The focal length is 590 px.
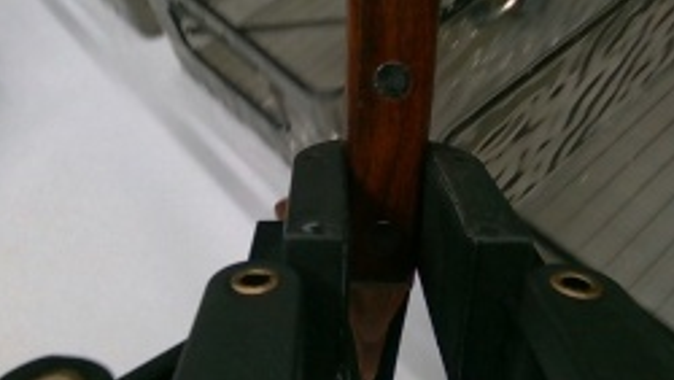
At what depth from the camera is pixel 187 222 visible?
10.03 inches

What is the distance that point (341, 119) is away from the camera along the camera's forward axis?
189 millimetres

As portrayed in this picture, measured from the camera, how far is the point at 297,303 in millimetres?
66

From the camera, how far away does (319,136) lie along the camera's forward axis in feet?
0.674

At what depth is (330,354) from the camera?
0.076 m

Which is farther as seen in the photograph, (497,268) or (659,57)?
(659,57)

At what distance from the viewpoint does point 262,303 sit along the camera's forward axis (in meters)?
0.065

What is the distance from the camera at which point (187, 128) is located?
287 millimetres

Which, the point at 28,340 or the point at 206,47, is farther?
the point at 206,47

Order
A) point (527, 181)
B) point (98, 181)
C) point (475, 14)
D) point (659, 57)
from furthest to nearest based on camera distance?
point (98, 181), point (659, 57), point (527, 181), point (475, 14)

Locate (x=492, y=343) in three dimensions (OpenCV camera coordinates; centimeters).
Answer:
(2.0, 1.9, 7.6)

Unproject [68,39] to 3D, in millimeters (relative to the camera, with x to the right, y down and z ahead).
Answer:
(-164, -92, 348)

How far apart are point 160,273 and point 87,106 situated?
12.1cm

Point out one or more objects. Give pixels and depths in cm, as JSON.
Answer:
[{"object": "wooden handle", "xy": [397, 25], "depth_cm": 8.2}]

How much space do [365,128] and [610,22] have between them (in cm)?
13.6

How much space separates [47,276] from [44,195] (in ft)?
0.153

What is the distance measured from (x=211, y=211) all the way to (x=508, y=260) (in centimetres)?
19.9

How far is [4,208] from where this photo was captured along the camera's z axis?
0.277 m
